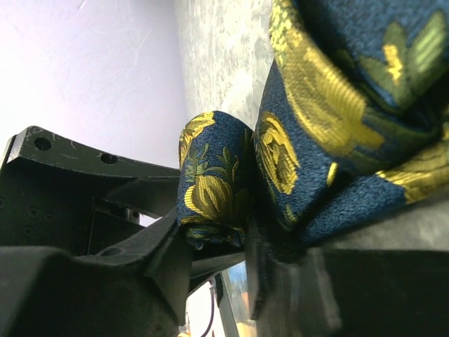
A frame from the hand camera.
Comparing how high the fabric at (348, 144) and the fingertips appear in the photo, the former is higher.
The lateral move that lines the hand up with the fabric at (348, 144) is 0.029 metres to the right.
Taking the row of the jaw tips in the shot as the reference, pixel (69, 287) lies below it.
